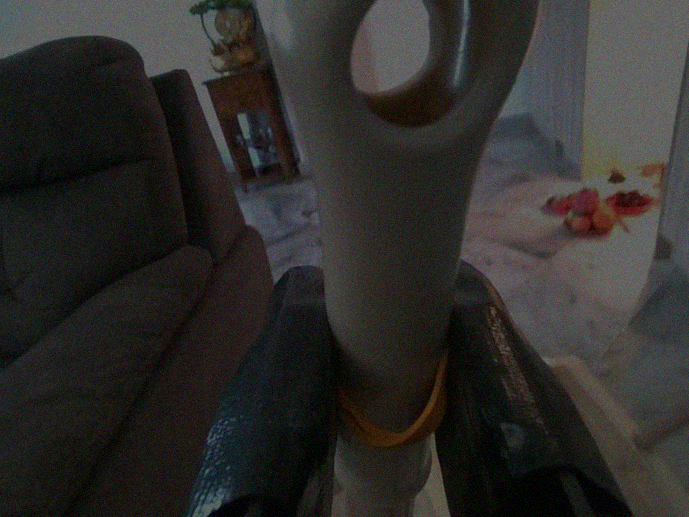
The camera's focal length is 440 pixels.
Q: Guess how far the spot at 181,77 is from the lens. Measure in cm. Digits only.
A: 92.8
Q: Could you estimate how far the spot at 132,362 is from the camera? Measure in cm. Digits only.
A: 61.8
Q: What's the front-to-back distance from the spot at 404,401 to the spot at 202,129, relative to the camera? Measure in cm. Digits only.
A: 87.3
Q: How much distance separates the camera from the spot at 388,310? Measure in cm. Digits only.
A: 6.4
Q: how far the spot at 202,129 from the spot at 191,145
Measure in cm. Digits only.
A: 5.7
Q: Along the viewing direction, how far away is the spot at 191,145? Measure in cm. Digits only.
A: 91.1
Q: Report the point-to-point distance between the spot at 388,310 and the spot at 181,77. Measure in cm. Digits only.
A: 101.2
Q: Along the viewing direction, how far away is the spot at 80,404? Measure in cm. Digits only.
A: 52.7
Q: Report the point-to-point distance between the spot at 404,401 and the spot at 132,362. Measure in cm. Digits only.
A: 64.1
